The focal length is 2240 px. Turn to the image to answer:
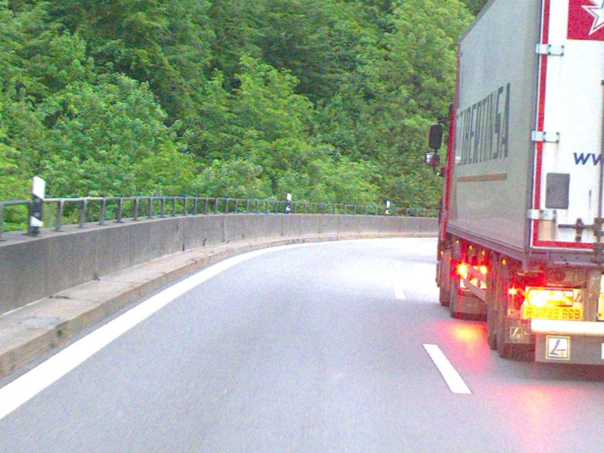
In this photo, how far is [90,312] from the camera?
78.9 ft

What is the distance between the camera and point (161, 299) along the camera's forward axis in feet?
98.5

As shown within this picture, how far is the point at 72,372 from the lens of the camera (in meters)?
18.7

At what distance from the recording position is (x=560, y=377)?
20.4 m

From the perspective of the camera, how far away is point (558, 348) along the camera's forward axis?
2115 cm

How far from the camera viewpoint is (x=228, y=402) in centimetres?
1667

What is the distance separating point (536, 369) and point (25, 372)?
18.8 ft

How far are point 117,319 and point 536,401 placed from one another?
26.1ft

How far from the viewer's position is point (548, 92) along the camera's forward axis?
61.4ft

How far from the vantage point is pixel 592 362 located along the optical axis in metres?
18.8

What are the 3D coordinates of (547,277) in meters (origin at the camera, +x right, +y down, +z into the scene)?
(2.06, 0.42, 18.78)

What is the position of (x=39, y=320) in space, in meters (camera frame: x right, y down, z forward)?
(-2.61, 0.93, 22.40)

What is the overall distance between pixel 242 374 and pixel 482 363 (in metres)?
3.35

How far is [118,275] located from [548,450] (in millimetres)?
17616

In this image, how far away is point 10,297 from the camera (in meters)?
21.7

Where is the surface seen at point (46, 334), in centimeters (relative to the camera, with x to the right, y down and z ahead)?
(-232, 97, 2042)
